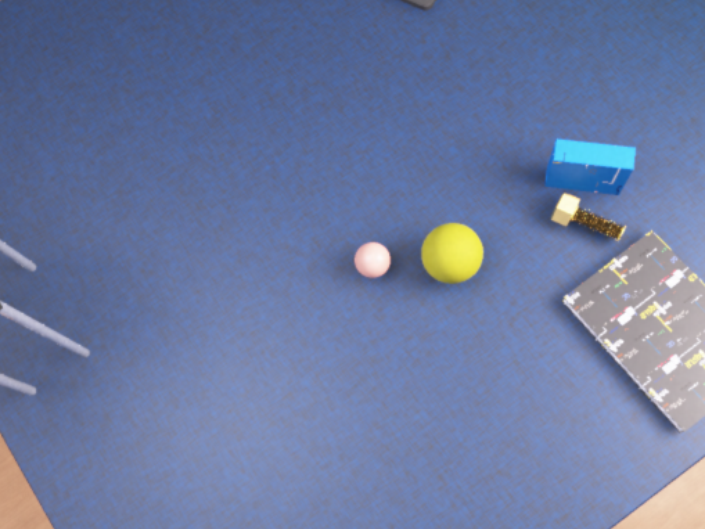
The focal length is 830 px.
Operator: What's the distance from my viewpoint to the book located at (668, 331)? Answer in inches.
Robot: Approx. 35.0 in.
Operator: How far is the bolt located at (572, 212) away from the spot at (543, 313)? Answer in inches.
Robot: Approx. 4.5 in.
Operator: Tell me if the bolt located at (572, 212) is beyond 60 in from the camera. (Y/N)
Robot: N.
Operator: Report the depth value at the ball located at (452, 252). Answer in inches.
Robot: Approx. 34.8 in.
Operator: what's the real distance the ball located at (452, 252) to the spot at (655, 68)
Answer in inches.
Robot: Approx. 13.9 in.
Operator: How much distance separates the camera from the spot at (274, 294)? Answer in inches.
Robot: Approx. 37.6 in.
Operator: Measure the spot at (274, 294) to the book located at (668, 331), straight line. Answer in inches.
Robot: Approx. 16.9 in.
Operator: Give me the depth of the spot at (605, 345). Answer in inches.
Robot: Approx. 35.3 in.
